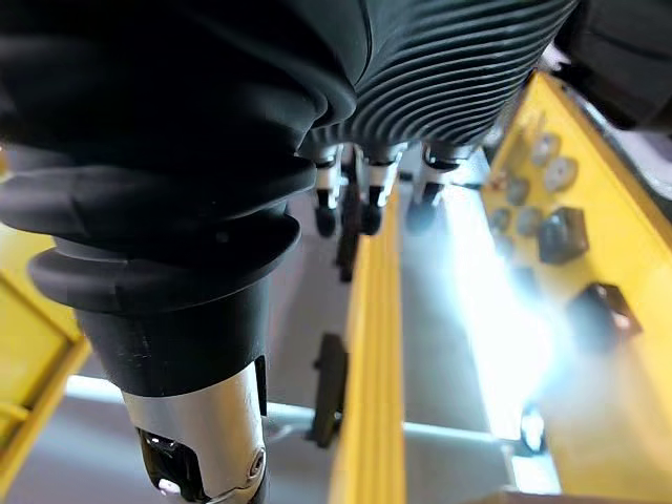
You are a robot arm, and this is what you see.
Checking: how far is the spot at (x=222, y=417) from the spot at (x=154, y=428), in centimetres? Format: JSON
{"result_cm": 1.6}
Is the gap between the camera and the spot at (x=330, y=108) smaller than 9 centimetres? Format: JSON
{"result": true}
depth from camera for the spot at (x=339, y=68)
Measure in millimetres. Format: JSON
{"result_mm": 56}
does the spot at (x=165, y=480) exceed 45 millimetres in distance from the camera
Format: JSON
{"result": true}
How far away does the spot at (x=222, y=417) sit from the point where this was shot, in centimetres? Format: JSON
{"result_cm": 8.1}
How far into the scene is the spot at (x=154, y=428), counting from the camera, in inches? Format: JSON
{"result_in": 3.0}
